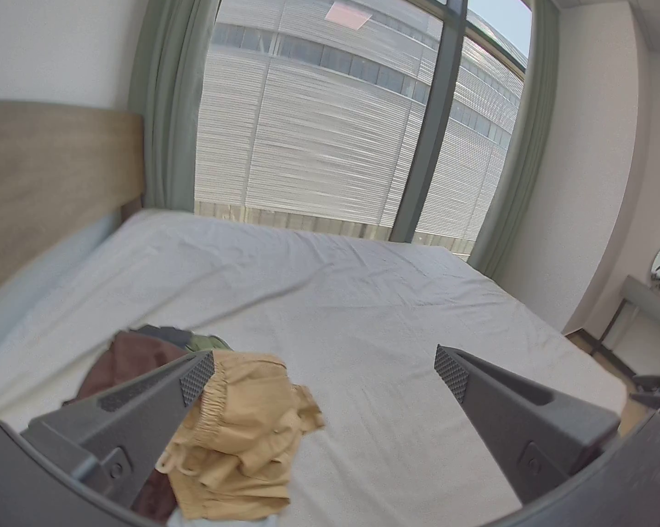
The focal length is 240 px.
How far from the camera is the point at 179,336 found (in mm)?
417

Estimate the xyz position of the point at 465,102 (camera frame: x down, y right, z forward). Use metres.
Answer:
(-1.099, 0.973, 1.309)

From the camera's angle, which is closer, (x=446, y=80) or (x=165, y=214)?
(x=165, y=214)

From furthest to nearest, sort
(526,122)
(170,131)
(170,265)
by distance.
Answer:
(526,122)
(170,131)
(170,265)

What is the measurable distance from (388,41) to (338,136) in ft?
2.378

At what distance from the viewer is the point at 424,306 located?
2.864ft

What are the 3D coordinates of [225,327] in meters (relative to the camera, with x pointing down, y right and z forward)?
(0.161, -0.251, 0.545)

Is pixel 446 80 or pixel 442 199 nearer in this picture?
pixel 446 80

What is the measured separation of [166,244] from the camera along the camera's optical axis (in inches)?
30.71

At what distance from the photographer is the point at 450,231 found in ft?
5.743

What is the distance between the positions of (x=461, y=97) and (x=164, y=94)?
5.915 ft

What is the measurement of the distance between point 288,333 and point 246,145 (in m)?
1.055

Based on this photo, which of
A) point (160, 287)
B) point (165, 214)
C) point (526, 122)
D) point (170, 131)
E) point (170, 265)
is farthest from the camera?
point (526, 122)

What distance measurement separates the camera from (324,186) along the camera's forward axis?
4.589ft

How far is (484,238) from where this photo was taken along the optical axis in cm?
171.5

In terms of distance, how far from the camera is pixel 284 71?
3.342 feet

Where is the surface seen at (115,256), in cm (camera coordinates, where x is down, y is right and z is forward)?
(-0.3, -70.4, 61.0)

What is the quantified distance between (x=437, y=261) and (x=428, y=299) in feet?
1.747

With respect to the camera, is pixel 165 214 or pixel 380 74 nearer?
pixel 165 214

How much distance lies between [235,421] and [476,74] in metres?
2.184

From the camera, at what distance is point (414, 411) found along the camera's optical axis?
465 mm

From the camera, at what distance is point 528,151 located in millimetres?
1433

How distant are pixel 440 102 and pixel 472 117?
1.169ft
